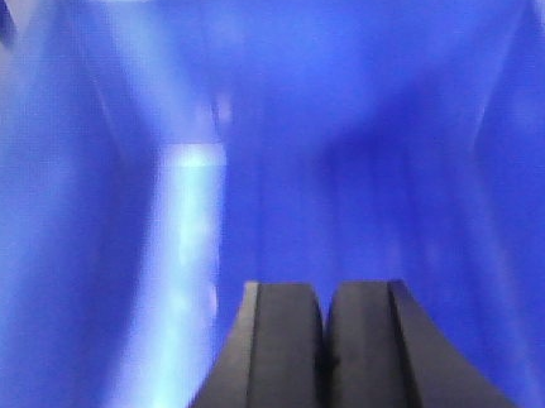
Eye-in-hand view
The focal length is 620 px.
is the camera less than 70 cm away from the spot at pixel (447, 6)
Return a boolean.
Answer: True
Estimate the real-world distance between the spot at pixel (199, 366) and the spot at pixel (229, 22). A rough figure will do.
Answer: About 24 cm
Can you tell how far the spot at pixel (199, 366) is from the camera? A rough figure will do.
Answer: About 44 cm
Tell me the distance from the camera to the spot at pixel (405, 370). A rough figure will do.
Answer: About 9 cm
